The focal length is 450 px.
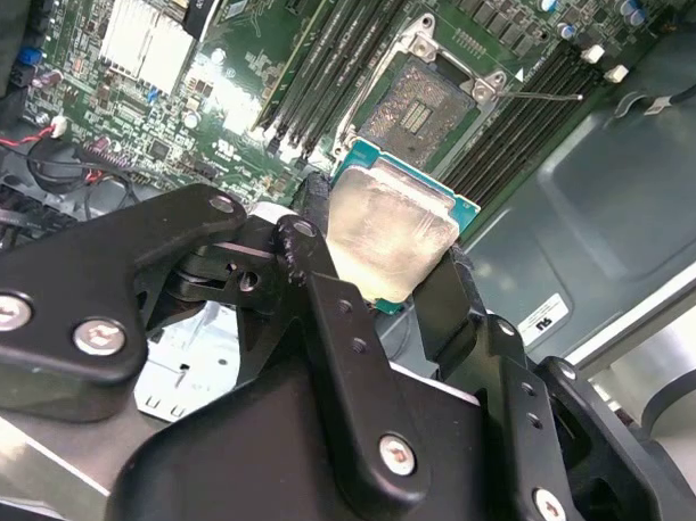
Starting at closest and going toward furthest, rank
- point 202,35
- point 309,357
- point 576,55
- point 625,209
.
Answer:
point 309,357 → point 202,35 → point 625,209 → point 576,55

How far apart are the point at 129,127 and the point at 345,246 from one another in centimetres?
22.5

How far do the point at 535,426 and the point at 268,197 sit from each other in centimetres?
27.0

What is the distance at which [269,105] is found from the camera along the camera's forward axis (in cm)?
26.3

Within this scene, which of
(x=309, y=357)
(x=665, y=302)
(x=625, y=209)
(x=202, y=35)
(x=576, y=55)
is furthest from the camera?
(x=576, y=55)

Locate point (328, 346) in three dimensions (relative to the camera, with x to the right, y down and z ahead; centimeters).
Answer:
(-0.3, 1.4, 7.6)

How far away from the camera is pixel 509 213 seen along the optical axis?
31.3 centimetres

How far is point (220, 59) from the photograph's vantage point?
10.71 inches

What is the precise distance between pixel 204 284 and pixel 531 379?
0.250 feet

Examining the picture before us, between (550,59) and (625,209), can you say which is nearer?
(625,209)

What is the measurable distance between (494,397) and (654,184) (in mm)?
192

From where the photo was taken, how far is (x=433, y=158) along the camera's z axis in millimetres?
303

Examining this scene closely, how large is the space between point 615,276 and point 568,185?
8.4 cm

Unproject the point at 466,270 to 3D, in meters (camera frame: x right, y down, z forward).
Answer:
(0.038, 0.003, 0.144)

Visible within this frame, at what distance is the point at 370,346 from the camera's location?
0.081m

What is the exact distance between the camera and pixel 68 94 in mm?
285

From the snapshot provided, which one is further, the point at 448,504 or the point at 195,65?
the point at 195,65

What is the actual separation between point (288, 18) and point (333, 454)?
0.258m

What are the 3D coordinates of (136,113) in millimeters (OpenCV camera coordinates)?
(-137, -96, 292)

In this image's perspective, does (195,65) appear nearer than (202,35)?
No

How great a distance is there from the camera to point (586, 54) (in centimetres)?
25.2

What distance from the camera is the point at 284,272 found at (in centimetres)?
10.3

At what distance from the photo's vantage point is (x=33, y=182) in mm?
305
